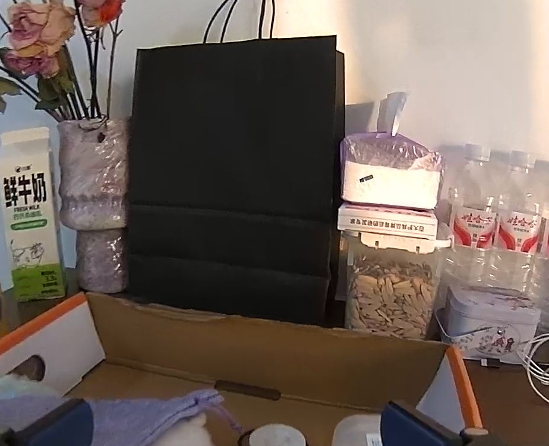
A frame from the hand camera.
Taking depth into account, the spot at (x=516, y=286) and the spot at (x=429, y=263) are 152 mm apart.
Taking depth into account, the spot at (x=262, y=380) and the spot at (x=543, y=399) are 282 mm apart.
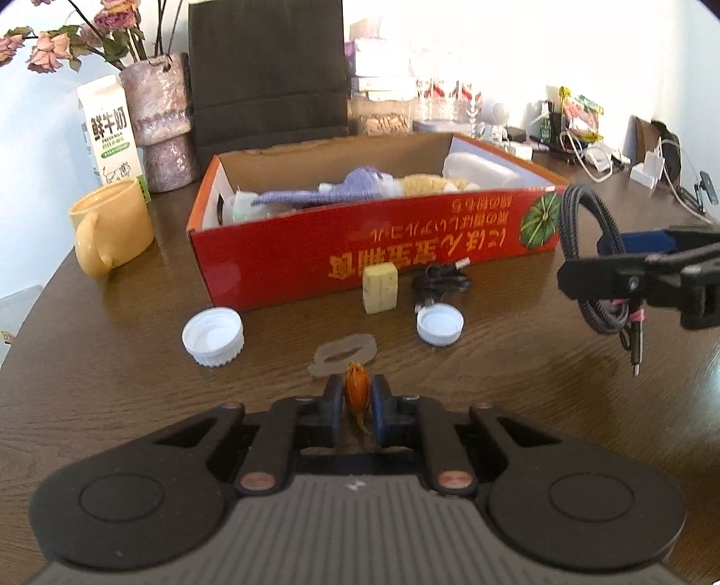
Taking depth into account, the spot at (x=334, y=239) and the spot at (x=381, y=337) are 72 mm apart.
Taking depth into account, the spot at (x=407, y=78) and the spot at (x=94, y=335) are 562 mm apart.
